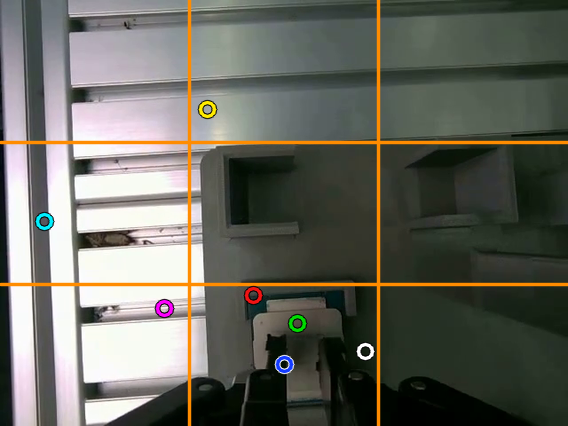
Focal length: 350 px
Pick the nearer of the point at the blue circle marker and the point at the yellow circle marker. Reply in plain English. The point at the blue circle marker, by the look of it.
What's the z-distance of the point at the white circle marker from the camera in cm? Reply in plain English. About 18 centimeters from the camera.
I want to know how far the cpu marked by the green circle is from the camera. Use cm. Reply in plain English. The depth is 17 centimeters.
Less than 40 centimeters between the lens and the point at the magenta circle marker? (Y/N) Y
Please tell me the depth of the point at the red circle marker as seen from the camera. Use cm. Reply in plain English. About 17 centimeters.
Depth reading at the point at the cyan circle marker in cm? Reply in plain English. Looks like 19 centimeters.
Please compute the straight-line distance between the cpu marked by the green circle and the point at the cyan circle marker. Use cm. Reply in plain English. 15 centimeters
